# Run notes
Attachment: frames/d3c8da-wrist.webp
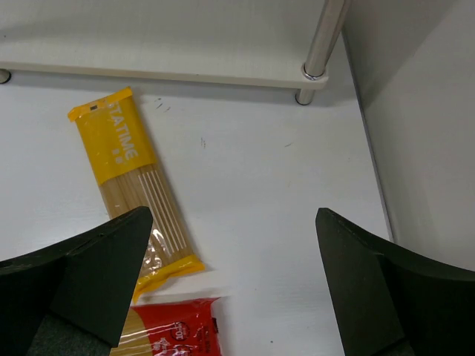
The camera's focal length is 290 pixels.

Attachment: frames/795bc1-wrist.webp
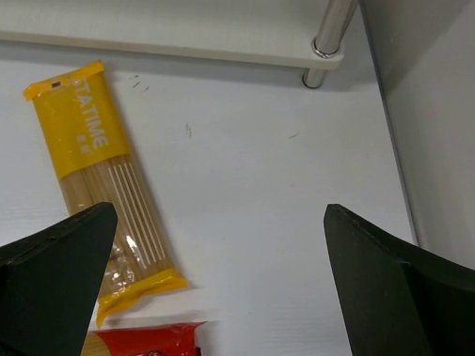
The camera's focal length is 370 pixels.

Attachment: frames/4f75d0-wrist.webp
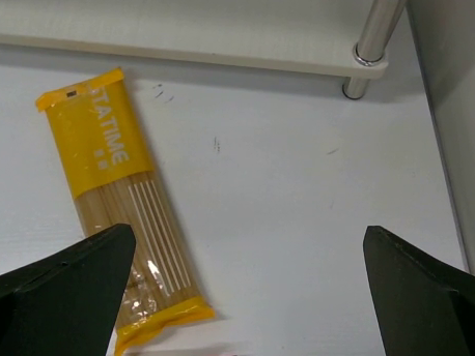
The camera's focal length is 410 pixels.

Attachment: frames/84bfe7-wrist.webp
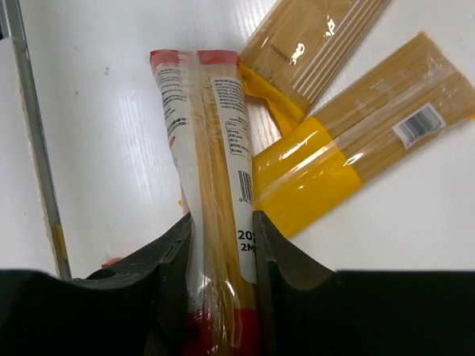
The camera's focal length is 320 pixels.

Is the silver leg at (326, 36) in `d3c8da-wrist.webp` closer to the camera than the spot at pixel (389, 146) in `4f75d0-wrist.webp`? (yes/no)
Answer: Yes
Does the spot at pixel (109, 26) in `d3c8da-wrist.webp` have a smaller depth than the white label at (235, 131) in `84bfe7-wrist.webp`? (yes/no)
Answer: No
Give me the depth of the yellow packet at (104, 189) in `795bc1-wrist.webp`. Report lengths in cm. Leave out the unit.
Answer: 38
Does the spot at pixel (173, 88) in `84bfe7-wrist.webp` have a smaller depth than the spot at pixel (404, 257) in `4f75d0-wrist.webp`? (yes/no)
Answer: No
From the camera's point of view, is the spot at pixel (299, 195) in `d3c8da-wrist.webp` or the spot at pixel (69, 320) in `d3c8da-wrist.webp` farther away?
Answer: spot at pixel (299, 195) in `d3c8da-wrist.webp`
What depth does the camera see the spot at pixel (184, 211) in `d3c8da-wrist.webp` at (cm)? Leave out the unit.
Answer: 38
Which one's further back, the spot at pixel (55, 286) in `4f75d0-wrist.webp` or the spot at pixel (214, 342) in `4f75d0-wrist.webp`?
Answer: spot at pixel (214, 342) in `4f75d0-wrist.webp`
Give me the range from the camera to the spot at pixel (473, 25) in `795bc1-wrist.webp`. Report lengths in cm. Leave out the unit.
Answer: 34
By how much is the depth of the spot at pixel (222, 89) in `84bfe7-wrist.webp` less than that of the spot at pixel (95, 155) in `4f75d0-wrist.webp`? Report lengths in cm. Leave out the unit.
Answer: 22
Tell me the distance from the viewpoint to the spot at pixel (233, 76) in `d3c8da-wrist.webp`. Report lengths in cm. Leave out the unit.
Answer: 37
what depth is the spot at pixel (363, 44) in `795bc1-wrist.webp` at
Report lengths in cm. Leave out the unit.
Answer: 46
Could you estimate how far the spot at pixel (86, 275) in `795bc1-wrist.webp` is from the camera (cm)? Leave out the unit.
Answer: 12
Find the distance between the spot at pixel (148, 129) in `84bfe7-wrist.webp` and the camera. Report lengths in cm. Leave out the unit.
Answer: 32
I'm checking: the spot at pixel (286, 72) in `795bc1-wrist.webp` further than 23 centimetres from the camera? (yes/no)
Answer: Yes
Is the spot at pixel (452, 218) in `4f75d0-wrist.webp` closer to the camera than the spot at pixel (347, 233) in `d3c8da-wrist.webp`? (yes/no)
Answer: No
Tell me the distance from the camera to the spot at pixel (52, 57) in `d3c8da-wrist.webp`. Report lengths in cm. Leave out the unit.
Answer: 38
